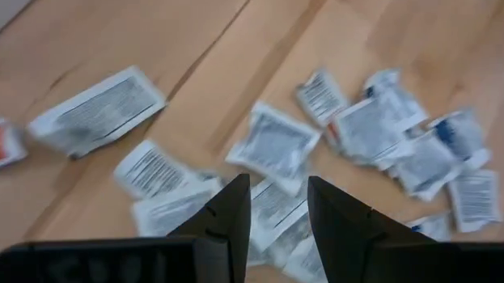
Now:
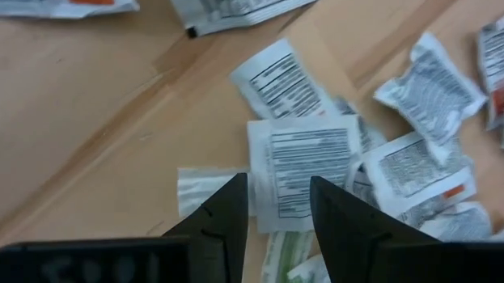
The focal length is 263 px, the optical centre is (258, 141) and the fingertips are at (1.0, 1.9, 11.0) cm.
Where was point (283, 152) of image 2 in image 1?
[163, 220]
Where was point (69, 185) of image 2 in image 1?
out of view
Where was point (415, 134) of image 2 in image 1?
[269, 178]
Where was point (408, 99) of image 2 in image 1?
[255, 152]
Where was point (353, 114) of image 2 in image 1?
[212, 178]
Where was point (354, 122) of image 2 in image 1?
[215, 183]
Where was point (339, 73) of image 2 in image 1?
[197, 149]
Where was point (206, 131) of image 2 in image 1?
[101, 222]
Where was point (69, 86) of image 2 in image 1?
out of view
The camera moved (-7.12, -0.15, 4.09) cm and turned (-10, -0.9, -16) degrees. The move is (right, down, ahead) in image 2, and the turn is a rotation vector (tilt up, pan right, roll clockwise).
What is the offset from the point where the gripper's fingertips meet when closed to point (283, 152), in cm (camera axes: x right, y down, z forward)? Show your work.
In image 1: (163, 220)
Lens distortion: small
Corrected for the turn = (163, 220) rotated by (10, 0.9, 16) degrees = (159, 145)
Shift in x = 159 − 283 = -124 px
Pixels from centre = 159 − 258 = -99 px
Depth = (focal length × move right − pixels from centre × move ahead) ÷ shift = (263 × (-7.12) − (-99) × 4.09) ÷ (-124) = (-1872.56 − (-404.91)) ÷ (-124) = -1467.65 ÷ (-124) = 11.8 cm
Right of the camera = (x − centre x) × depth ÷ focal length = (283 − 258) × 11.8 ÷ 263 = 1.1 cm
Down from the camera = (y − centre y) × depth ÷ focal length = (152 − 141) × 11.8 ÷ 263 = 0.5 cm
From the fingertips = (right, down, depth) − fingertips = (1.1, 0.5, 11.8) − (1.0, 1.9, 11.0) = (0.1, -1.4, 0.8) cm
Between the fingers? maybe
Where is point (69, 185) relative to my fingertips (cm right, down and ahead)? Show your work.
In image 1: out of view, so can't triangulate
Depth by eye ≈ 10.4 cm
Right of the camera = (x − centre x) × depth ÷ focal length = (69 − 258) × 10.4 ÷ 263 = -7.5 cm
Down from the camera = (y − centre y) × depth ÷ focal length = (185 − 141) × 10.4 ÷ 263 = 1.7 cm
From the fingertips = (right, down, depth) − fingertips = (-7.5, 1.7, 10.4) − (1.0, 1.9, 11.0) = (-8.5, -0.2, -0.6) cm
Between the fingers? no
